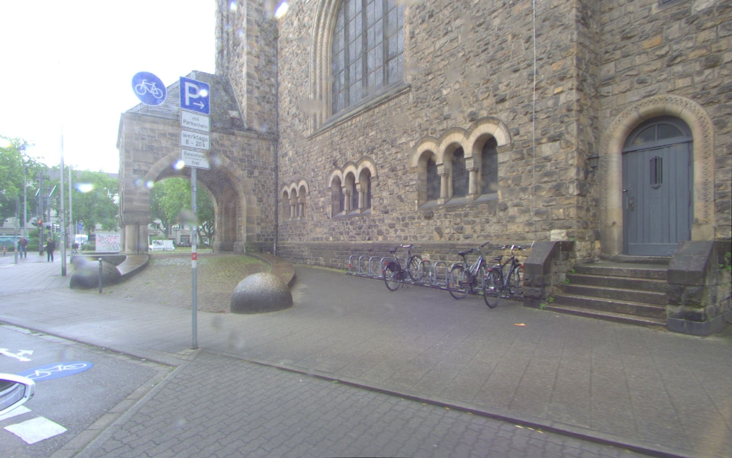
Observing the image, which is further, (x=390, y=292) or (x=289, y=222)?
(x=289, y=222)

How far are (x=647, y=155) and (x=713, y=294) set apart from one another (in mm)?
3690

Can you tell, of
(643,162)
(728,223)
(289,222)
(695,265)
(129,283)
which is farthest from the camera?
(289,222)

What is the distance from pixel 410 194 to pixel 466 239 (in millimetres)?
2624

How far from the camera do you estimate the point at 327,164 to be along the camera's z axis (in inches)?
633

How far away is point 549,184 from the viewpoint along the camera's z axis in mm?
8054

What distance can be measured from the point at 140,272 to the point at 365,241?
807 centimetres

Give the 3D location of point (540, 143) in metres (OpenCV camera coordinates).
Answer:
(3.81, -1.95, 8.20)

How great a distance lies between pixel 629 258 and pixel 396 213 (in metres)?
6.45

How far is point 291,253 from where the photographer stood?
18880mm

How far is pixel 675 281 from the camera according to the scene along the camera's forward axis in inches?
207

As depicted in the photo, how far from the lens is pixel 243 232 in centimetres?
2035

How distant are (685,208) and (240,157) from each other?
18120 millimetres

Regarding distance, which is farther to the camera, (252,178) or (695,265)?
(252,178)

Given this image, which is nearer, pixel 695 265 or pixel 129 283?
pixel 695 265

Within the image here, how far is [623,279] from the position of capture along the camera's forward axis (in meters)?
6.67

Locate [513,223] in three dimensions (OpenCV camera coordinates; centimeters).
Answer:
(345, -27, 876)

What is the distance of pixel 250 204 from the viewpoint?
65.3ft

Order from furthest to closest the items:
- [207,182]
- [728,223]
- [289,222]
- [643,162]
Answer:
[207,182]
[289,222]
[643,162]
[728,223]

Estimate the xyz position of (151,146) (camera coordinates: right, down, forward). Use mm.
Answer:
(-9922, -3969, 17276)

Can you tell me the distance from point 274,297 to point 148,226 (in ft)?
42.4

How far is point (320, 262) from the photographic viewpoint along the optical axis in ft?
53.7

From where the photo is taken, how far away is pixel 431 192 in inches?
453
